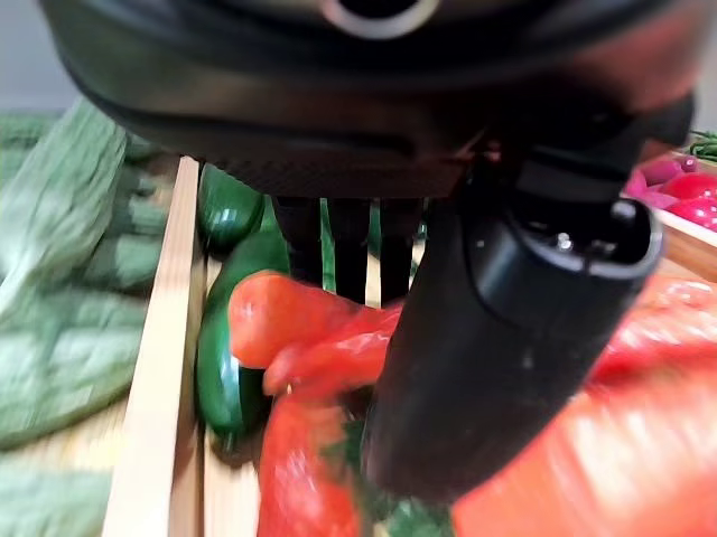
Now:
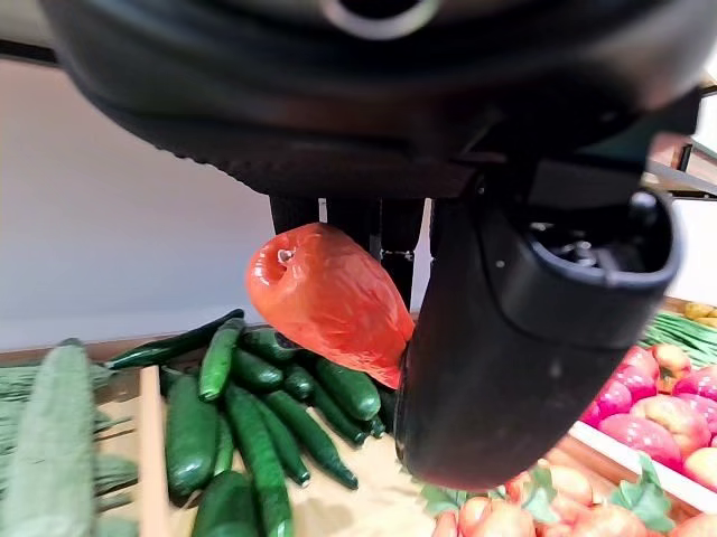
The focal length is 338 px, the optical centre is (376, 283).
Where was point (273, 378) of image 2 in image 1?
hidden
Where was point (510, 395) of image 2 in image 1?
on the gripper
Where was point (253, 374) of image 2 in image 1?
hidden
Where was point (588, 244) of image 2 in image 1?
on the gripper
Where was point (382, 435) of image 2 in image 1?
hidden
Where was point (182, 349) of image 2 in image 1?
hidden
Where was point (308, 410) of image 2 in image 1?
hidden
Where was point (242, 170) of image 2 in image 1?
on the gripper
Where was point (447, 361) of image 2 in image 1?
on the gripper
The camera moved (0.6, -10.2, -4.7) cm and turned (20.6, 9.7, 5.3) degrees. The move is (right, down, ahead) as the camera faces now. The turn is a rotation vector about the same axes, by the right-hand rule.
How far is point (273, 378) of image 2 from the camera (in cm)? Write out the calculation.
In image 1: hidden, so can't triangulate
Depth by eye ≈ 41.2 cm
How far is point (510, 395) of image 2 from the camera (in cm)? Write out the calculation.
In image 1: it moves with the camera, so can't triangulate
Depth by eye ≈ 6.3 cm
